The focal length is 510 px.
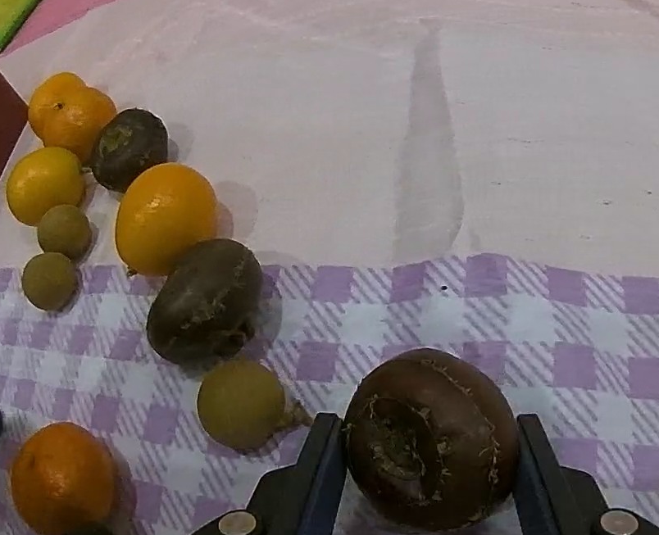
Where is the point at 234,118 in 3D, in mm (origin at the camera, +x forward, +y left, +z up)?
(212, 43, 64)

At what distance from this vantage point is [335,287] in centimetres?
15.6

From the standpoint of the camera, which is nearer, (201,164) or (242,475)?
(242,475)

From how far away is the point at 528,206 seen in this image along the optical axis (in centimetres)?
15.0

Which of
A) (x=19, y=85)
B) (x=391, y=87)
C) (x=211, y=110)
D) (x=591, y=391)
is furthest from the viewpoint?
(x=19, y=85)

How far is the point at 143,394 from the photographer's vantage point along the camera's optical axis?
158mm

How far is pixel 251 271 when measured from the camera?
0.14 meters

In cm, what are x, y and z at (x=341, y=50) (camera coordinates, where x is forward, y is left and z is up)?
(21.5, -0.2, 9.8)

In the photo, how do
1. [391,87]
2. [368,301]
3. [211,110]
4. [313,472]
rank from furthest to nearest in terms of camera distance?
[211,110], [391,87], [368,301], [313,472]

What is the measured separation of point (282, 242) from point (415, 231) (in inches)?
1.77

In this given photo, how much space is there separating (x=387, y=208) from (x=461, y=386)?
0.08 metres

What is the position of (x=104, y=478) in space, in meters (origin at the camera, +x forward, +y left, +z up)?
(0.132, 0.070, -0.061)

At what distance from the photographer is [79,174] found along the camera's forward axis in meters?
0.21

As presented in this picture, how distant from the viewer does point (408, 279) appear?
0.15 metres

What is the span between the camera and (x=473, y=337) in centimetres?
13.1

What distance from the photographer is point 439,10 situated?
0.698 feet

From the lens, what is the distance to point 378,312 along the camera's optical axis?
148mm

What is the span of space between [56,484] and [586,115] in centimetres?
21.3

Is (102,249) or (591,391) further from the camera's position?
(102,249)

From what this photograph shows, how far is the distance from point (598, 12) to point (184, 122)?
0.20 m

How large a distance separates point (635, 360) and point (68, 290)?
20.1 centimetres

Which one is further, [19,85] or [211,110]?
[19,85]

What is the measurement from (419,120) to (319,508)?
14.0 centimetres
